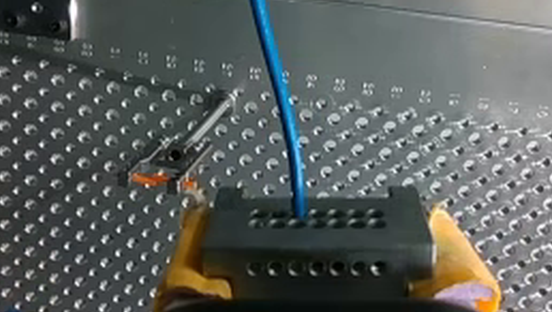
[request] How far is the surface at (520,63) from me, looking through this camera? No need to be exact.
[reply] The camera is 17 inches from the surface at (520,63).
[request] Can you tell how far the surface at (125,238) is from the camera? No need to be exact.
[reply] It's 20 inches away.
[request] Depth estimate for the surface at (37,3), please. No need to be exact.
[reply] About 18 inches.
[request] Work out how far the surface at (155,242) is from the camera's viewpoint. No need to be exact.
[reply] Approximately 20 inches.
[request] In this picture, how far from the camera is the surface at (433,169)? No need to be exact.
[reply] Its depth is about 18 inches.
